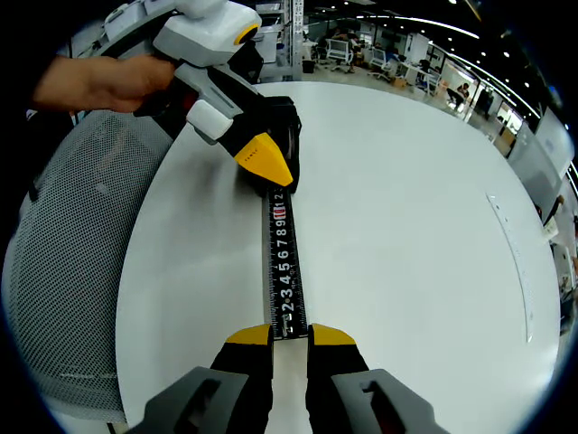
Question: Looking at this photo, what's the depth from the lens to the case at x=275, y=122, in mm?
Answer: 152

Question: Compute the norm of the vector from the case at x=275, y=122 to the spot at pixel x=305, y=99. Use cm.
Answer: 28

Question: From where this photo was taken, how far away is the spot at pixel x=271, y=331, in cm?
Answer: 10

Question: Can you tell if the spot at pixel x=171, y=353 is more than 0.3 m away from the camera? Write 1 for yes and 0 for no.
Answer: 0

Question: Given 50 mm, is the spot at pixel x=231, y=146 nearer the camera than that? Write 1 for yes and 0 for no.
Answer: 0

